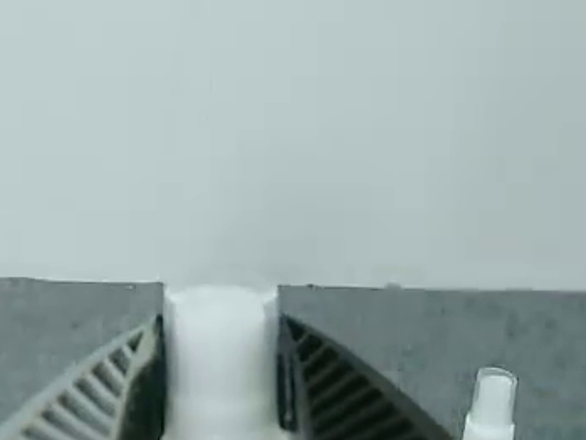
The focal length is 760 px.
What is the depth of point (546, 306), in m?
0.590
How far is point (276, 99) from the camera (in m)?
0.531
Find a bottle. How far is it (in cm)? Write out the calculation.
Position in the image: (489, 420)
Opposite edges: (464, 430), (513, 432)
Size in pixels = √((513 − 464)² + (432 − 430)²) = 49 px
Physical size ≈ 2.2 cm
Distance from the camera = focal length × physical size ÷ size in pixels = 760 × 2.2 ÷ 49 = 34.1 cm
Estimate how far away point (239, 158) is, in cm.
55.4
